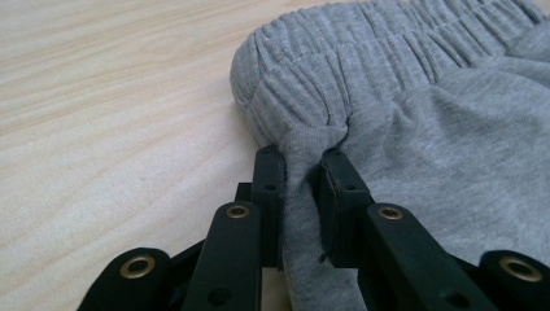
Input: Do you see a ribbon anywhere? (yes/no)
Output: No.
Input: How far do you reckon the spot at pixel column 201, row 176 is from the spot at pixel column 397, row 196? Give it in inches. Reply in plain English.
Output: I get 3.0 inches.
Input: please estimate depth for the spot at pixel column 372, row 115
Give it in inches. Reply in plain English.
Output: Close to 4.4 inches.
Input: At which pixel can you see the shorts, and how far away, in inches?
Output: column 455, row 130, 4.7 inches
